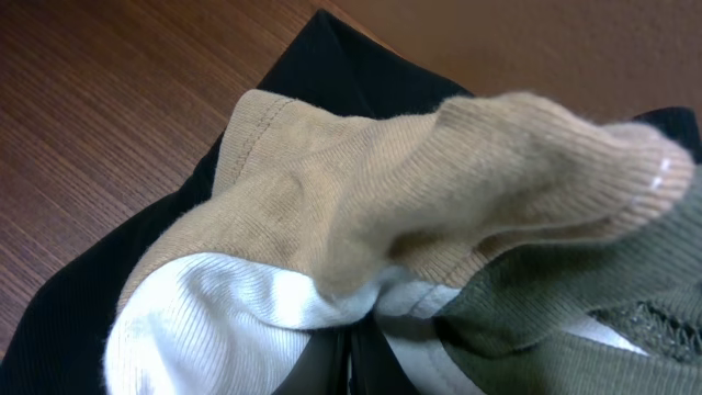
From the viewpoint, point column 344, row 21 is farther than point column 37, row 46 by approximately 6.1 cm.
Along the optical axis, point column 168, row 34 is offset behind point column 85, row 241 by 5.4 cm.
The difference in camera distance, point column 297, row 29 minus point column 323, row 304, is 17.2 cm.
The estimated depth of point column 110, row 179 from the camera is 18.8 cm.
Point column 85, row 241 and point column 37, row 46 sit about 12.5 cm from each other.
